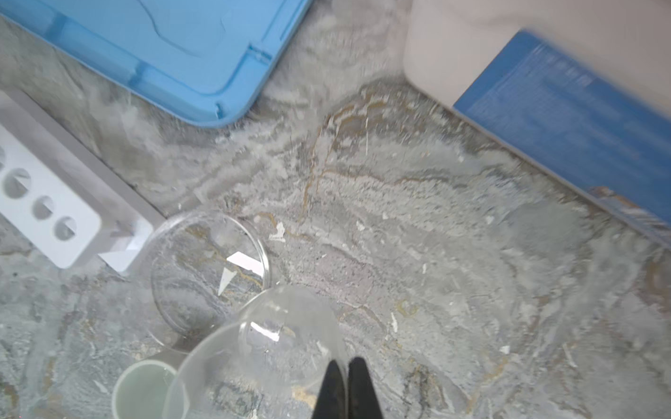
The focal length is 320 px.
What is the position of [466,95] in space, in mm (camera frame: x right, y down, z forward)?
(81, -66, 189)

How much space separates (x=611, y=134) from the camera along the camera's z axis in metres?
0.14

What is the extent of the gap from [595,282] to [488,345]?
0.09 meters

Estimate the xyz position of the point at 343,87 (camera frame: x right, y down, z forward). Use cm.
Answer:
(0.7, -8.8, 23.8)

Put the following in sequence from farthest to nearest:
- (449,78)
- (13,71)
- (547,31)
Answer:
(13,71) > (449,78) > (547,31)

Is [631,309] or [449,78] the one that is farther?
[631,309]

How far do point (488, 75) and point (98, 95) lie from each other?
0.28 metres

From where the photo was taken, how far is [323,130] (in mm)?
237

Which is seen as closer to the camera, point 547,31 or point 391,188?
point 547,31

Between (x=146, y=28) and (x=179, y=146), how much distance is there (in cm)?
8.9

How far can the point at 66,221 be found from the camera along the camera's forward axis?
196mm

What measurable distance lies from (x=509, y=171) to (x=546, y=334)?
11.2 cm

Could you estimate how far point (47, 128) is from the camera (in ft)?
0.77

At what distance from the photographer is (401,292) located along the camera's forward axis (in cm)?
22.9

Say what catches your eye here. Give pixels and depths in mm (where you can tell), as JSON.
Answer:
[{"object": "small white round dish", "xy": [141, 401], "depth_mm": 207}, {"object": "white six-hole rack", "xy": [26, 188], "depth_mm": 197}, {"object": "clear round glass dish", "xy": [267, 339]}, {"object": "grey marbled tabletop", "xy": [453, 310], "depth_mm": 227}]

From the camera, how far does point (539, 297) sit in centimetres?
22.5

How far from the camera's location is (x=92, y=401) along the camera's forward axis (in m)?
0.23

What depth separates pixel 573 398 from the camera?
22.1 centimetres
